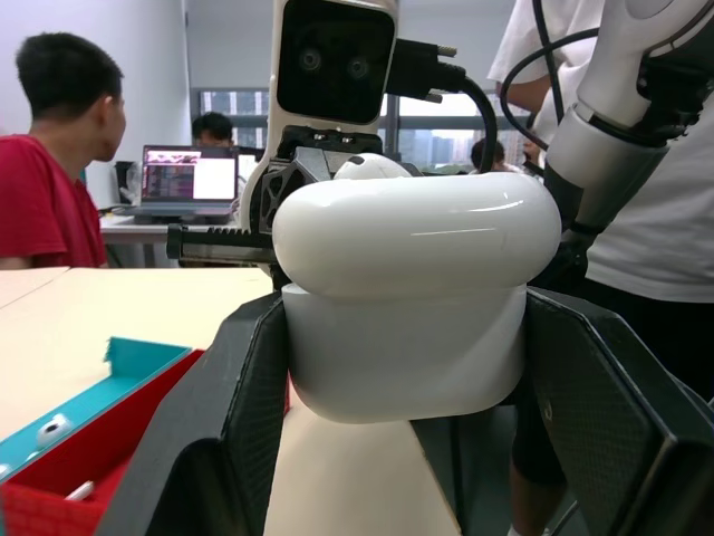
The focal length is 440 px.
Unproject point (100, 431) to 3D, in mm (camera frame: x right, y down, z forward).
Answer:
(-155, 99, 266)

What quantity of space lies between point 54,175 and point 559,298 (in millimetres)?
1065

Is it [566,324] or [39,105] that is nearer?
[566,324]

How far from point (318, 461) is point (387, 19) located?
0.852 ft

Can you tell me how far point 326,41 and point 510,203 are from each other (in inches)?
4.75

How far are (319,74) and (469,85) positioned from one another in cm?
6.1

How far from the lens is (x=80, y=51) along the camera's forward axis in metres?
0.88

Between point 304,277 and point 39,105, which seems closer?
point 304,277

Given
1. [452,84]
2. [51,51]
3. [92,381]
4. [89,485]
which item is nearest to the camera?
[452,84]

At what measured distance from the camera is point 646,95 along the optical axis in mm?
243

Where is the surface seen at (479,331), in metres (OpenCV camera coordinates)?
(0.025, 0.012, 0.089)

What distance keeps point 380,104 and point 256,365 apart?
13.6cm

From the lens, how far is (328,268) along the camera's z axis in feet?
0.25

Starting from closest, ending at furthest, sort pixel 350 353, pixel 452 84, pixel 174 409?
pixel 174 409, pixel 350 353, pixel 452 84

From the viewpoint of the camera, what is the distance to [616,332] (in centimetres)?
7.1

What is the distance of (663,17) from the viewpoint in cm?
21.9

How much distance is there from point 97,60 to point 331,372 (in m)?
1.06

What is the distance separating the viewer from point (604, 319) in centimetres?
7.3

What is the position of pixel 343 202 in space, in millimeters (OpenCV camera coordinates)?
(-2, -12, 76)

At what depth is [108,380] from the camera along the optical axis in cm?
38.8

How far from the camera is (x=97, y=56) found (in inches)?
35.26

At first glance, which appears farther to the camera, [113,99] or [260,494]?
[113,99]

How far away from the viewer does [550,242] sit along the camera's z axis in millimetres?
81
